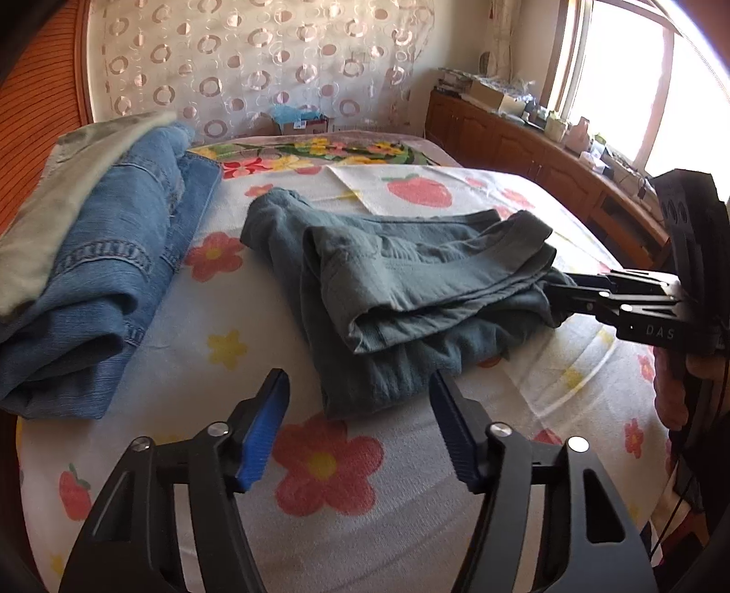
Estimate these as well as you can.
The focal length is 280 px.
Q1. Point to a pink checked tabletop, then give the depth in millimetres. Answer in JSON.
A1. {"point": null, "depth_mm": null}

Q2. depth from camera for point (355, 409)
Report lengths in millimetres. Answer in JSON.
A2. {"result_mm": 123}

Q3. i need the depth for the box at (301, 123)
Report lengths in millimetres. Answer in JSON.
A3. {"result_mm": 1435}

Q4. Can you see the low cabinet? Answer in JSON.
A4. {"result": true}

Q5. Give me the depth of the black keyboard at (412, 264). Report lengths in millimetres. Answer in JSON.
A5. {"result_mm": null}

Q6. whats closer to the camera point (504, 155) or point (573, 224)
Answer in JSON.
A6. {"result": "point (573, 224)"}

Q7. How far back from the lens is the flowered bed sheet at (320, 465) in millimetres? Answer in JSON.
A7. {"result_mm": 115}

